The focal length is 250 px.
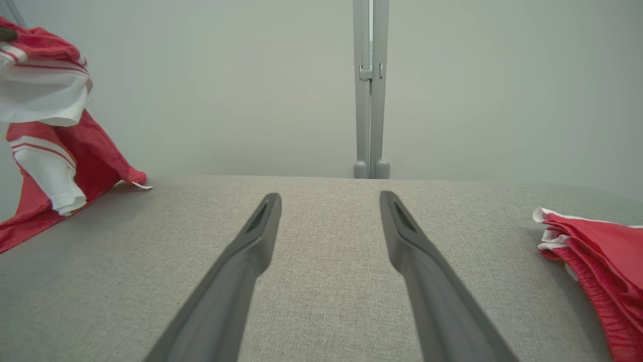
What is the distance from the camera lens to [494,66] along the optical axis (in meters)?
0.52

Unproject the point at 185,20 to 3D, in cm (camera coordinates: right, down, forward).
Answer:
(-32.5, -38.1, 58.3)

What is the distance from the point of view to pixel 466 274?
0.768 feet

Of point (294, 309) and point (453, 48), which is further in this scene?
point (453, 48)

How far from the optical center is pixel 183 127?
735mm

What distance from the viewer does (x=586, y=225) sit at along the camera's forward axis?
0.712ft

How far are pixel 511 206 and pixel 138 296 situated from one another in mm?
441

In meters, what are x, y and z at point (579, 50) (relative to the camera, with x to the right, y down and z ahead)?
(0.522, -0.260, 0.469)

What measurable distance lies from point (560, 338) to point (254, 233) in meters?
0.25

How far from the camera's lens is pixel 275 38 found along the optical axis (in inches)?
22.42

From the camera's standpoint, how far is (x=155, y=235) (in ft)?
1.05

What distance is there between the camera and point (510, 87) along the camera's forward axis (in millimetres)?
530

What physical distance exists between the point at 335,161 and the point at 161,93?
531 mm

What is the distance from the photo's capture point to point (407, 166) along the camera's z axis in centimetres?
67.4

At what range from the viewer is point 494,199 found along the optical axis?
328 millimetres

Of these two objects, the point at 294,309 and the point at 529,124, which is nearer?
the point at 294,309

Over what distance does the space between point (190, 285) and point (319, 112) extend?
0.50 m

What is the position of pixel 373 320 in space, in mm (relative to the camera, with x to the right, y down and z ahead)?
(44, 117, 204)

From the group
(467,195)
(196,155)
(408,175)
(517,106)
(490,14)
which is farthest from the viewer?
(196,155)

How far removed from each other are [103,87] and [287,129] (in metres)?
0.57

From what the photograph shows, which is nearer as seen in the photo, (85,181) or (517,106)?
(85,181)

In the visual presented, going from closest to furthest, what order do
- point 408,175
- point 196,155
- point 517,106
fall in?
1. point 517,106
2. point 408,175
3. point 196,155
